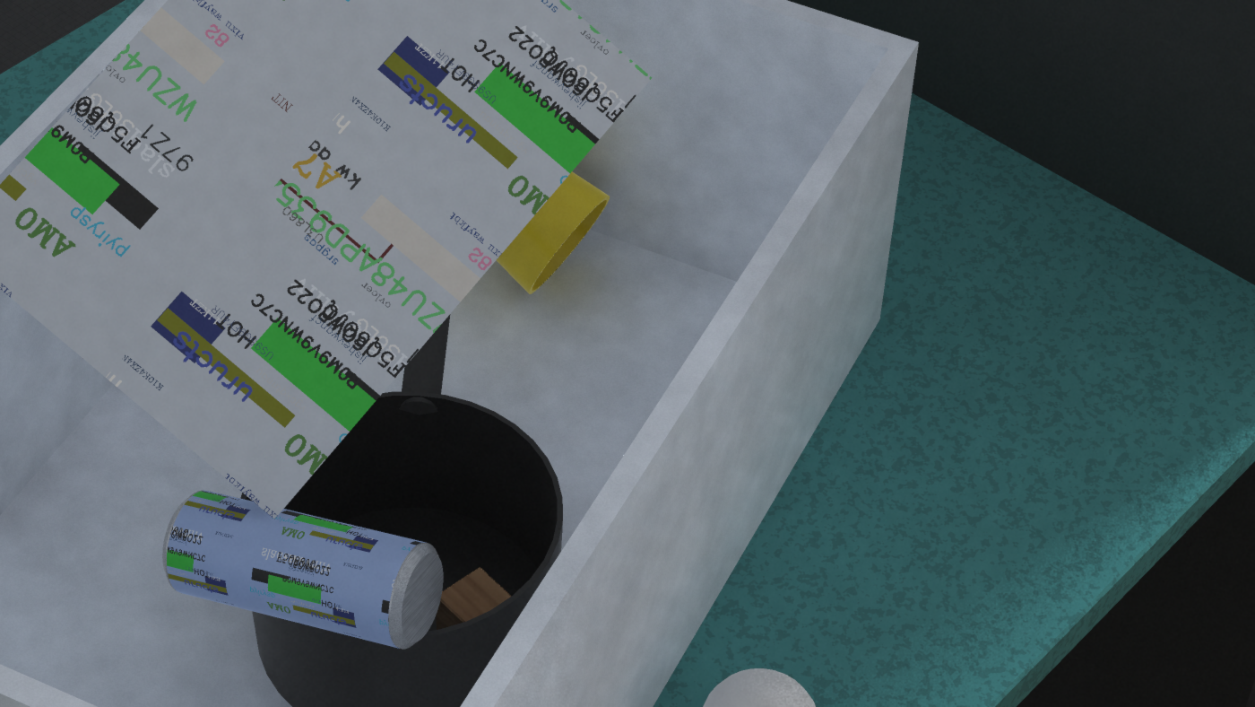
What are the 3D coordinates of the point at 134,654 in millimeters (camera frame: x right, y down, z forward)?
(-267, 163, 1406)

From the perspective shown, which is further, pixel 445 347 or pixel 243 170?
pixel 445 347

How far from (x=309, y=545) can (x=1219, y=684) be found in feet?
2.806

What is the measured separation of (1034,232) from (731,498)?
14.45 inches

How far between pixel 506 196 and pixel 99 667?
345mm

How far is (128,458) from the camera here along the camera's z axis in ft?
4.935

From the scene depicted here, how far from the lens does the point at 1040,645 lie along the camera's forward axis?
1432 millimetres

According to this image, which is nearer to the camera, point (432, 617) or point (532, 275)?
point (432, 617)

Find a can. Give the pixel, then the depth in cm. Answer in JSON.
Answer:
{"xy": [304, 569], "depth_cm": 126.1}

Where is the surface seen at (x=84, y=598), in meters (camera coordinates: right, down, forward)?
(-0.300, 0.135, 1.432)

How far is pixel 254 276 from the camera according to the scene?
4.242 ft

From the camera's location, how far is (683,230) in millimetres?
1611

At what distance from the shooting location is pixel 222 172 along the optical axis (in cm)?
129.7

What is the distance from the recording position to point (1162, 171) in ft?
5.371

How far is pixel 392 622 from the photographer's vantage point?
4.092ft

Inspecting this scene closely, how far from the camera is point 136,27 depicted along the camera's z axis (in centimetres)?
143.6

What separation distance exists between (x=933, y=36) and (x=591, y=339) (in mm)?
328

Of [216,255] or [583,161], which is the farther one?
[583,161]
